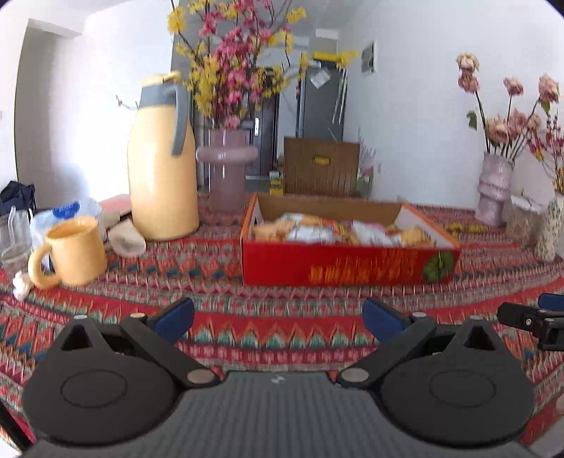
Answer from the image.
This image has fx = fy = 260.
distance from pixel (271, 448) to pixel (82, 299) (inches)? 14.0 in
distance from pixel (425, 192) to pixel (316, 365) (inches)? 56.0 in
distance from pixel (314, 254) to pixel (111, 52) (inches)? 126.8 in
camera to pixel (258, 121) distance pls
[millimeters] 4538 mm
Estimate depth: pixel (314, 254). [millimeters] 321 mm
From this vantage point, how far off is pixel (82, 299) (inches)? 10.7 in
